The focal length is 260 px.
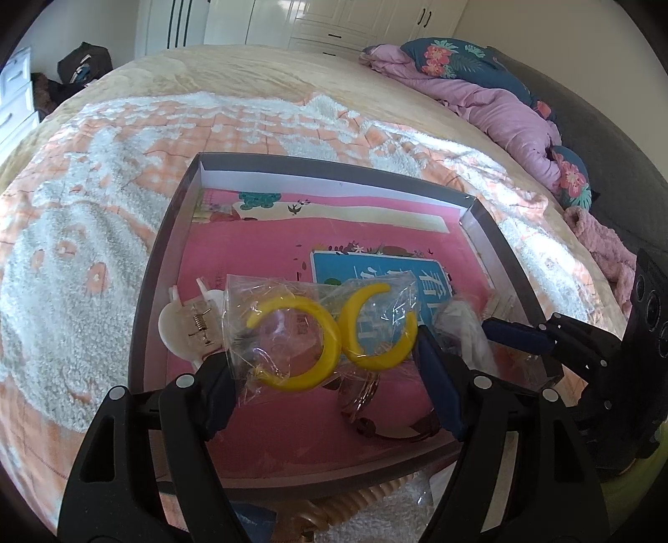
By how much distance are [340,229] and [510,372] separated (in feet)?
0.654

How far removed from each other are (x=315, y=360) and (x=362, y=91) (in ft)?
2.542

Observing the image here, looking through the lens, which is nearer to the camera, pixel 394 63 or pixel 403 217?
pixel 403 217

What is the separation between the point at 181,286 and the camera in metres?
0.145

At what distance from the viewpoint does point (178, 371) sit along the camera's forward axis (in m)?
0.116

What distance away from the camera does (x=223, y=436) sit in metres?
0.103

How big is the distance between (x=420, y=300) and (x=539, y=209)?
464 mm

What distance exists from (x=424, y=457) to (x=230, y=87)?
0.618 meters

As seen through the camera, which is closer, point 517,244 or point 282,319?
point 282,319

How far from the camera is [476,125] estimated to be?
892 mm

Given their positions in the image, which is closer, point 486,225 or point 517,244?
point 486,225

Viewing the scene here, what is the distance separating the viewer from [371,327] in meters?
0.101

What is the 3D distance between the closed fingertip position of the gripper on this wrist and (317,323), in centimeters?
4.4

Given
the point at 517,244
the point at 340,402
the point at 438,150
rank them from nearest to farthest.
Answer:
the point at 340,402, the point at 517,244, the point at 438,150

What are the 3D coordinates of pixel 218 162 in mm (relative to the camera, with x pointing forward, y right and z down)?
(187, -97, -87)

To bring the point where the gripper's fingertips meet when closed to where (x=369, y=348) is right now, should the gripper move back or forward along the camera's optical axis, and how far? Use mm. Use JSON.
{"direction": "back", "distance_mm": 34}

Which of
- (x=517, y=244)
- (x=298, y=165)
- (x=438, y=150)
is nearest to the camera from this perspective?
(x=298, y=165)

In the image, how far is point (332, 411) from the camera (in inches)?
5.06

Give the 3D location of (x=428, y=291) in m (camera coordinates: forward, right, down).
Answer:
(0.200, 0.078, 0.020)

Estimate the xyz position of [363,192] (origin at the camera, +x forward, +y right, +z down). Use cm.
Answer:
(24.3, 2.9, -7.2)

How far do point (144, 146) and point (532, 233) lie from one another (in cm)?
56.8

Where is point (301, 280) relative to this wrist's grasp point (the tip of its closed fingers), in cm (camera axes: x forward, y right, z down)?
(4.1, -2.1, -2.5)

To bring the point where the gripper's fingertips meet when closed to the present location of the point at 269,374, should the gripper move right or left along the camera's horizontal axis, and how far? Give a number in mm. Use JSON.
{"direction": "left", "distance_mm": 22}

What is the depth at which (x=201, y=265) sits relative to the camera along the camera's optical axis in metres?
0.159

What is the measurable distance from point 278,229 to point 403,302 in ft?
0.398

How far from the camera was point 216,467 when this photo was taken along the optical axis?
0.298ft

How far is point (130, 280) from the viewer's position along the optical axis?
5.36 inches
